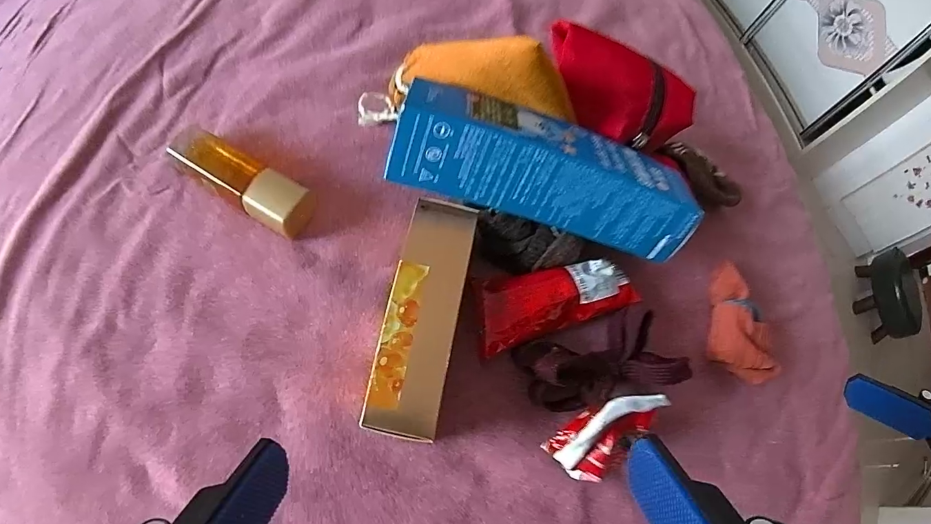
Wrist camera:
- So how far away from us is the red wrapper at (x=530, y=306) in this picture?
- Around 22.7 cm.
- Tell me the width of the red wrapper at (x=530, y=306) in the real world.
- Something like 3.5 cm.
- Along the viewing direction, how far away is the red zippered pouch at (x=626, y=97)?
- 22.0 cm or so.
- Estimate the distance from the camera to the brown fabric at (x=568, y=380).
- I'd say 22.3 cm.
